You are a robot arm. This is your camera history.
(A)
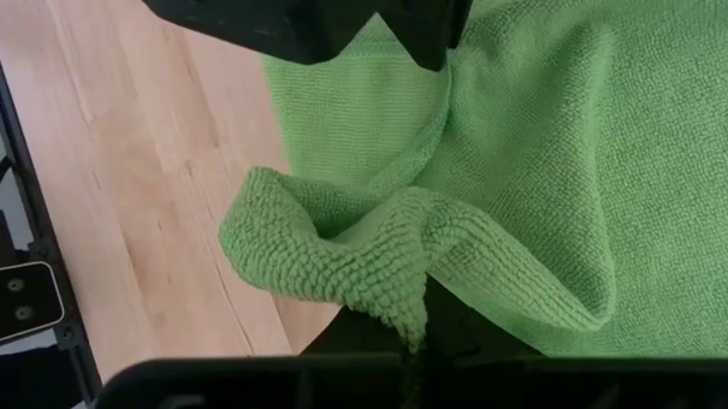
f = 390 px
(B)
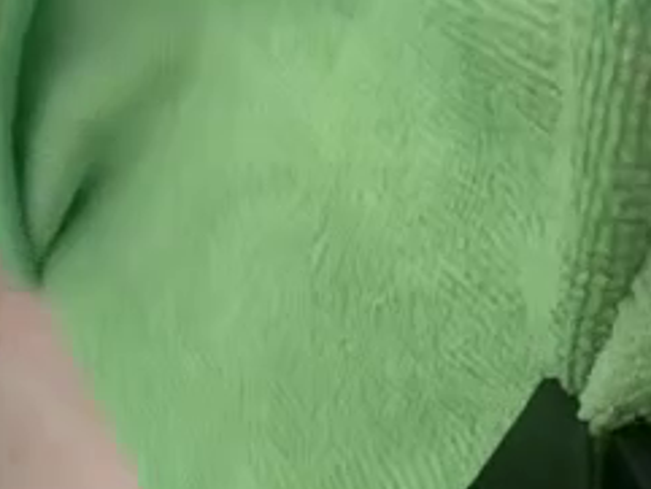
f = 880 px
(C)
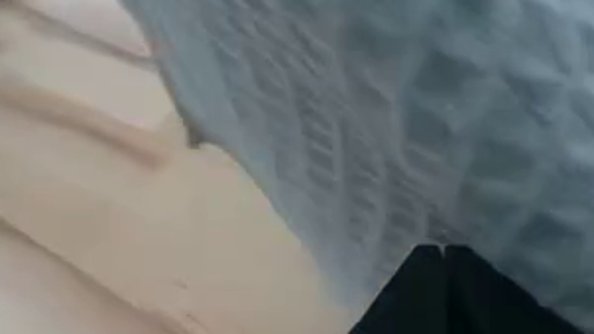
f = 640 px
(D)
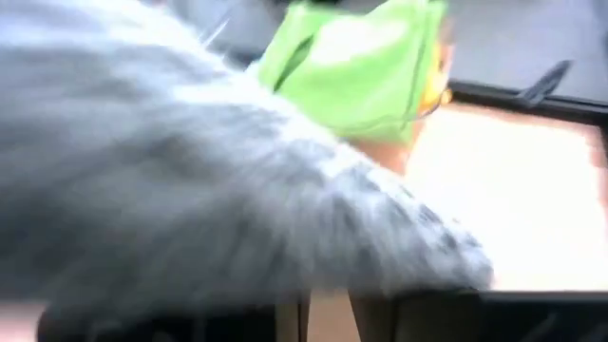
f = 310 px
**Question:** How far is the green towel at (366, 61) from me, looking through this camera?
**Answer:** 29.8 cm

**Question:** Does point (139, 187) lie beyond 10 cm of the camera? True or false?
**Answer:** False

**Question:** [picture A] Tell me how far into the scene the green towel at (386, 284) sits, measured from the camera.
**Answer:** 8.6 cm

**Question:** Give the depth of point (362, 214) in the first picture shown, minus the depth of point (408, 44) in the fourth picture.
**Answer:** -13.7 cm

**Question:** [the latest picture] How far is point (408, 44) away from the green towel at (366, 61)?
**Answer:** 4.0 cm

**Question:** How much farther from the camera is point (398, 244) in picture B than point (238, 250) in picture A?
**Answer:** 4.1 cm

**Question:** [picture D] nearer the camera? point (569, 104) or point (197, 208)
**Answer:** Point (197, 208)

